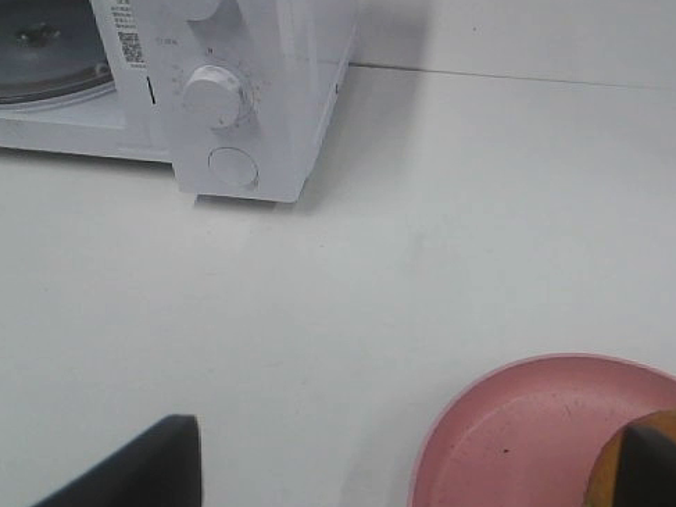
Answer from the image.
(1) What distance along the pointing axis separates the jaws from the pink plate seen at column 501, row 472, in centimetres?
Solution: 22.2 centimetres
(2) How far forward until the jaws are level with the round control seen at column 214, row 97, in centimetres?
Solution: 36.9 centimetres
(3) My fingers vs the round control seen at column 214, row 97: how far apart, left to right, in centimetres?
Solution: 12.4 centimetres left
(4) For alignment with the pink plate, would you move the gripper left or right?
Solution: right
